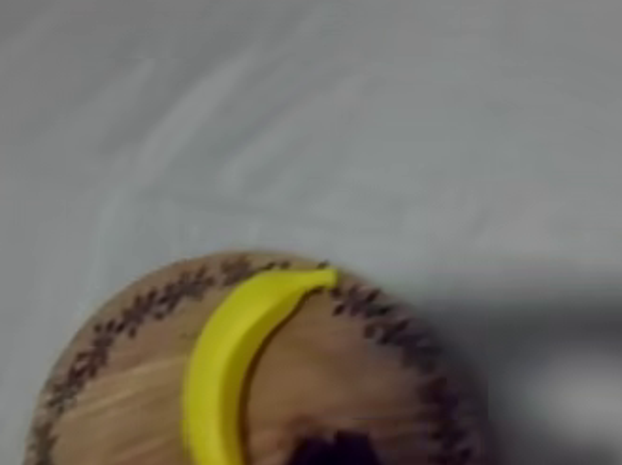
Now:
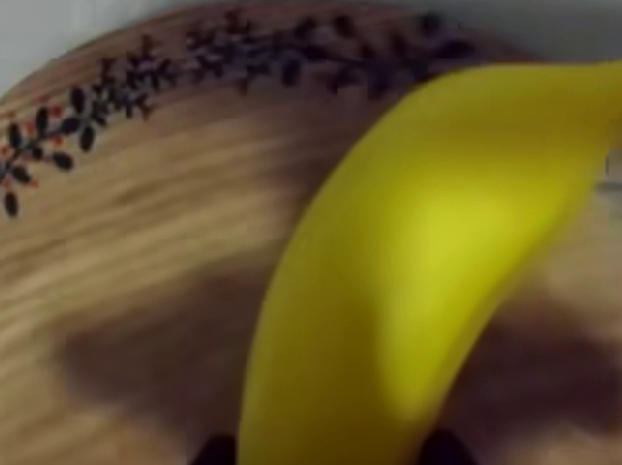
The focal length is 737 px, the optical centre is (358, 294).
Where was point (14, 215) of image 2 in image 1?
[132, 338]
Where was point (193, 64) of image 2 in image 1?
[223, 277]
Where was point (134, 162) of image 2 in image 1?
[193, 319]
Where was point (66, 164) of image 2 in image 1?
[161, 317]
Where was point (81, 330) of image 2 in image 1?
[156, 397]
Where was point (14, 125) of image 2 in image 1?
[138, 294]
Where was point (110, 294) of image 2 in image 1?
[173, 381]
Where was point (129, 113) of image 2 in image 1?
[193, 296]
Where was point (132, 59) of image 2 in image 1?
[197, 271]
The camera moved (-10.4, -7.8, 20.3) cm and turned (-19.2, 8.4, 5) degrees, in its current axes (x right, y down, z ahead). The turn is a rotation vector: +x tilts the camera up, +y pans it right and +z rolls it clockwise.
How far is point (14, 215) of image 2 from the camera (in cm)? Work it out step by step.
Same point in image 1: (132, 338)
Lens distortion: too large to triangulate
Estimated depth ≈ 20.6 cm
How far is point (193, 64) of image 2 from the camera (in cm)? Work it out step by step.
Same point in image 1: (223, 277)
Lens distortion: too large to triangulate
Estimated depth ≈ 19.2 cm
